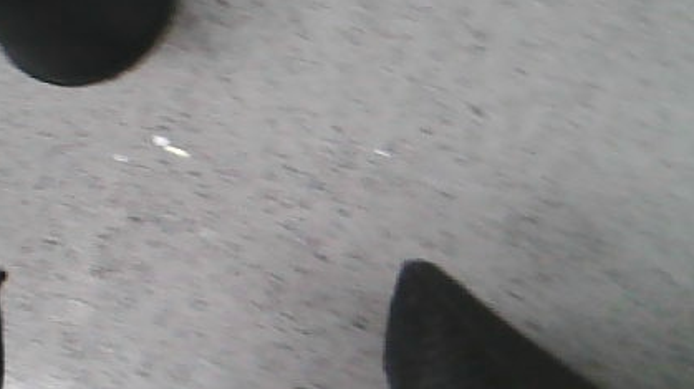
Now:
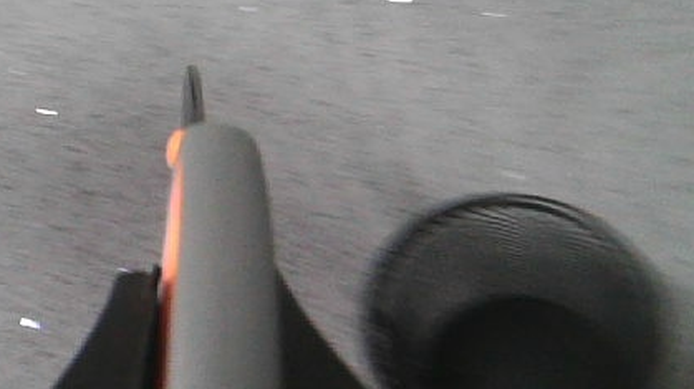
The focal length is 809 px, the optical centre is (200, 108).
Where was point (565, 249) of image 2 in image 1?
out of view
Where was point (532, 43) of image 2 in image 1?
out of view
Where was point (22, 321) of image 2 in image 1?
out of view
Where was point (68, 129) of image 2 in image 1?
out of view
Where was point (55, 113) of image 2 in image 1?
out of view
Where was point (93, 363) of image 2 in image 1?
on the gripper
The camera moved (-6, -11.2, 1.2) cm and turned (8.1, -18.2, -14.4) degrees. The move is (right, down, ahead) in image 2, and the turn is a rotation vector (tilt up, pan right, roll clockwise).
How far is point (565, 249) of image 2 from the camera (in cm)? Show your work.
Same point in image 1: out of view, so can't triangulate
Estimated depth ≈ 27.6 cm
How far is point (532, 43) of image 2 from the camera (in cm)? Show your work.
Same point in image 1: out of view, so can't triangulate
Estimated depth ≈ 41.2 cm
